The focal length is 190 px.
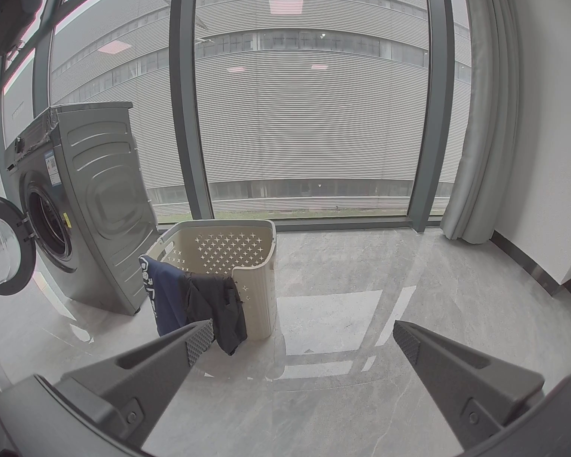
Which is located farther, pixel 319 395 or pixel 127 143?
pixel 127 143

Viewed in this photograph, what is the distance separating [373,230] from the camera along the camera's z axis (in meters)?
1.264

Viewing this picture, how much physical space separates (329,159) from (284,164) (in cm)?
28.1

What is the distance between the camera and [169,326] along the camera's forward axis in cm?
51.6

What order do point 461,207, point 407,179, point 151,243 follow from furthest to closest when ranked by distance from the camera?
point 407,179, point 461,207, point 151,243

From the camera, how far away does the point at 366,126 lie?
102.7 centimetres

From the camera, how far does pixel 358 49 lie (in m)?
0.798

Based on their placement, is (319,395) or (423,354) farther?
(319,395)

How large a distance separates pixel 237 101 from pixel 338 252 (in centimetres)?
102.6

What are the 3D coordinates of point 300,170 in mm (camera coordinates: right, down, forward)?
(90, -361, 1176)

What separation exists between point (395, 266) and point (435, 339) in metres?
1.012

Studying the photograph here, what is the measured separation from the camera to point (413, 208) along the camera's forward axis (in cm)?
123.2

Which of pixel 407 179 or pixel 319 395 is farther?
pixel 407 179

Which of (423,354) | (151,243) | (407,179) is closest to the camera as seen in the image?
(423,354)

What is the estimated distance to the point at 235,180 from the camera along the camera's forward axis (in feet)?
3.941

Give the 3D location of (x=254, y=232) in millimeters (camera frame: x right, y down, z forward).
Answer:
(-109, 16, 678)

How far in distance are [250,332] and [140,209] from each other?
0.708 meters

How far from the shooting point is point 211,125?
102.5cm

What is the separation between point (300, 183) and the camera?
121.9 cm

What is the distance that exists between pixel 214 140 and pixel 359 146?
0.887m

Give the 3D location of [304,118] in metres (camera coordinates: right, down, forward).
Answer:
(0.105, -0.630, 1.015)

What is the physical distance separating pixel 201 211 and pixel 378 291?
1.070 meters

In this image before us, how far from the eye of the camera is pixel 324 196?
126.9 centimetres
